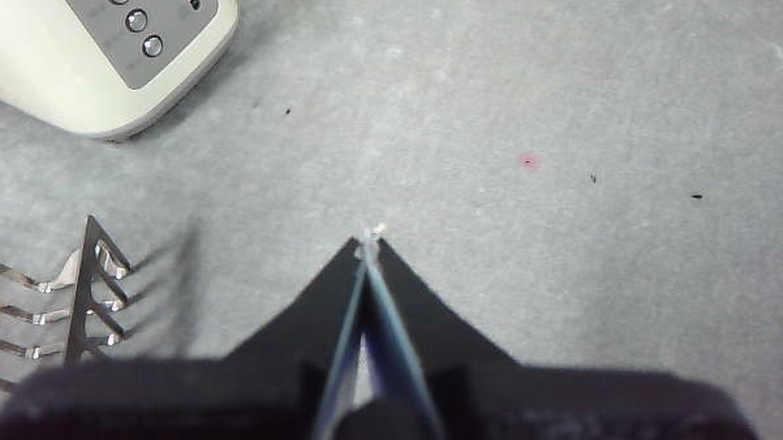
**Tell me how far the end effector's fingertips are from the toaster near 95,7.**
24.9 cm.

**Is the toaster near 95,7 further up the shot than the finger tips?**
Yes.

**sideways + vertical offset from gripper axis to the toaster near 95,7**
Left 14.7 cm; up 2.3 cm.

